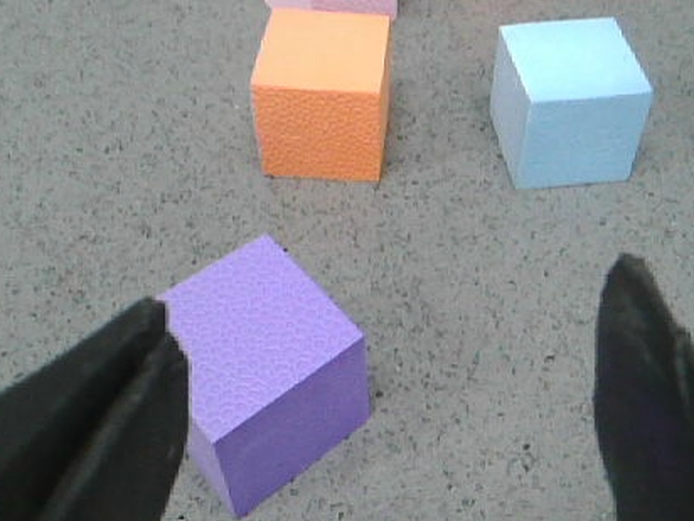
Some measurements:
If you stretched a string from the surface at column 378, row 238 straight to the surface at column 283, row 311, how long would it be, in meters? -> I'd say 0.106 m.
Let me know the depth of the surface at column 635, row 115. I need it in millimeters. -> Maybe 370 mm.
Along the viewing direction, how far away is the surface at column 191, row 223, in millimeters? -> Around 396 mm.
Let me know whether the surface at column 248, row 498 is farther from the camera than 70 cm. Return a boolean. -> false
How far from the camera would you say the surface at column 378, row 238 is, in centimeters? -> Looks like 38.6 cm.
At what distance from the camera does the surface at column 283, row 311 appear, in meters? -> I'd estimate 0.291 m.
